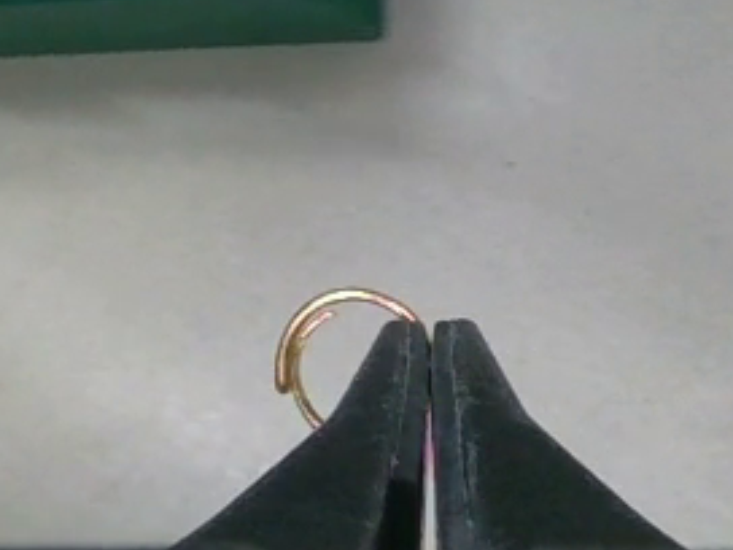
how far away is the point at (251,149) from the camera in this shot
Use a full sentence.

The point at (251,149) lies at roughly 30.9 centimeters from the camera.

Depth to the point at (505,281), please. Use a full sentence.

The distance between the lens and the point at (505,281) is 28.5 centimeters.

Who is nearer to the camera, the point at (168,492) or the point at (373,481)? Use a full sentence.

Depth-wise, of the point at (168,492) and the point at (373,481), the nearer is the point at (373,481).

